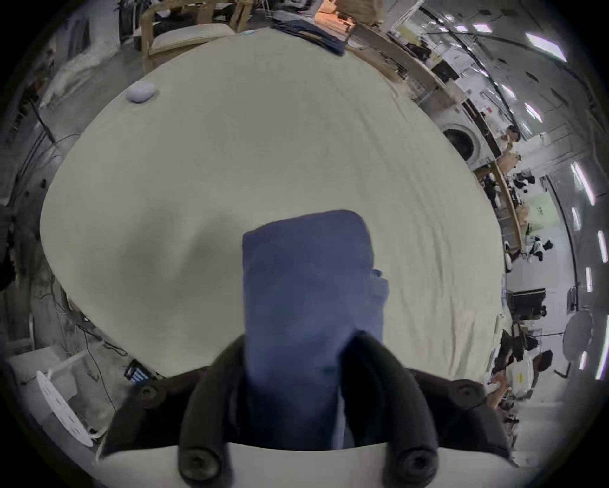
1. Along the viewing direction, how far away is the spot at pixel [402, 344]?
approximately 24.3cm
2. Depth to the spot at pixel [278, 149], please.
approximately 21.6cm
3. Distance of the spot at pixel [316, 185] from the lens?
approximately 22.7cm
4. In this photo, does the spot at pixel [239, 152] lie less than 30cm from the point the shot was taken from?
yes
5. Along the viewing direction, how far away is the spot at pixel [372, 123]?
approximately 32.2cm
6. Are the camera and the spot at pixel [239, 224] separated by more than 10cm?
yes
